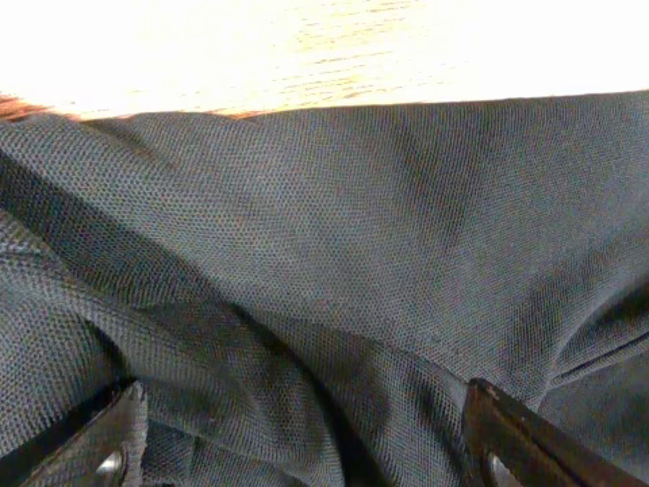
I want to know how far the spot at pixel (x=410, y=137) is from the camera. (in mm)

124 mm

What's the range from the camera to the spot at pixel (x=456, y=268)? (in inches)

5.3 in

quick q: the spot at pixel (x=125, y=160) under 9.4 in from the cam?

Yes

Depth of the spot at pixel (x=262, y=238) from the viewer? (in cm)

11.3 cm

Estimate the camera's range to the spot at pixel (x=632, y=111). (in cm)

13.9 cm

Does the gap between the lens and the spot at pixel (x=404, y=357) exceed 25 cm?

No

